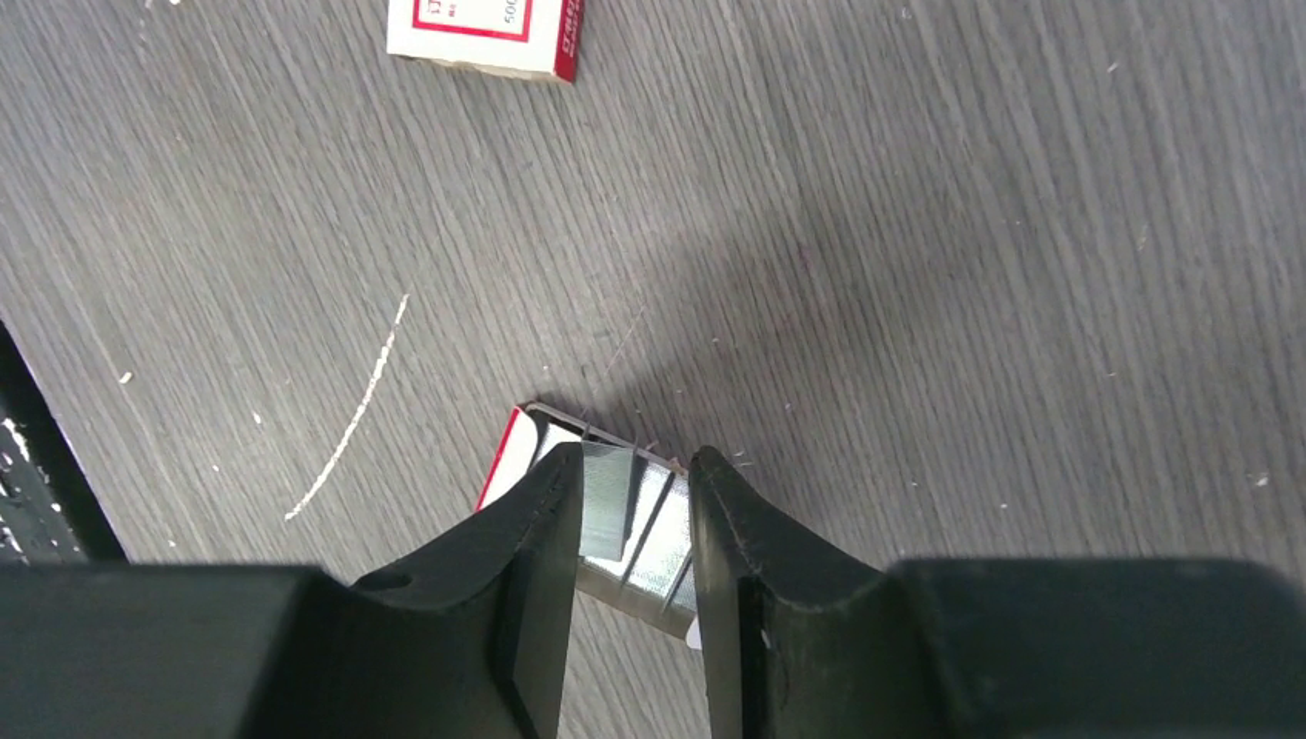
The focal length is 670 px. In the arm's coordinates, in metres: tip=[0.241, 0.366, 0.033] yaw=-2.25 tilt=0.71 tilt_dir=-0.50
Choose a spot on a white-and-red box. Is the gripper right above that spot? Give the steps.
White-and-red box: at (505, 37)
Going straight down, the gripper lands at: (644, 434)
Offset right in the image ≈ -0.027 m
Offset up in the image ≈ 0.091 m
Image right, in the arm's axes = (cos(yaw), sin(yaw)) = (cos(-2.25), sin(-2.25)) = (-0.628, -0.778)
Image up, in the arm's axes = (-sin(yaw), cos(yaw)) = (0.778, -0.628)
Move = offset right × image right + offset up × image up = -0.027 × (-0.628, -0.778) + 0.091 × (0.778, -0.628) = (0.088, -0.036) m
Goal = tip + move = (0.241, 0.366) + (0.088, -0.036) = (0.329, 0.330) m
Length of the move = √(0.088² + (-0.036)²) = 0.095 m
Lined up (within 0.02 m)? 0.095 ≥ 0.02, so no
